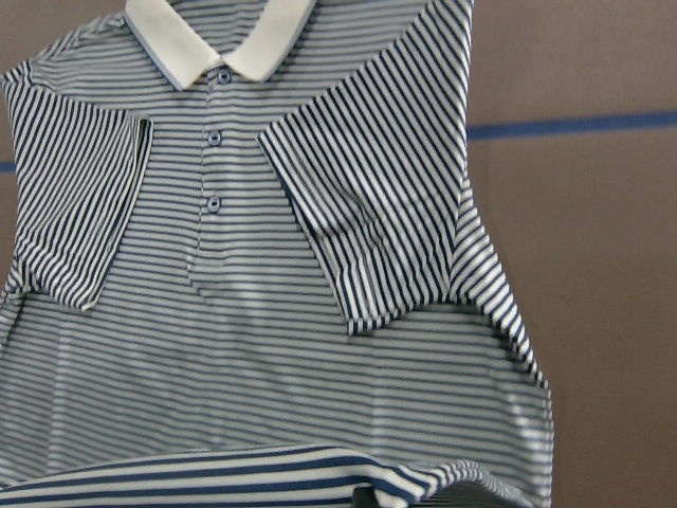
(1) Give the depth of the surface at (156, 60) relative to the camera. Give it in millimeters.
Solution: 392 millimeters
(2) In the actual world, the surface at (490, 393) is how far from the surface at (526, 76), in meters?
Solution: 0.204 meters
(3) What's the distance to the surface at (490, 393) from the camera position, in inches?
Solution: 11.8 inches
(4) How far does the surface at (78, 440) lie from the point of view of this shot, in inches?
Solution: 15.4 inches
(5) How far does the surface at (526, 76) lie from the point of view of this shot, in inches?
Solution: 12.6 inches
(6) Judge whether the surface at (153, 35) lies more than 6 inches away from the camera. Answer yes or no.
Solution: yes
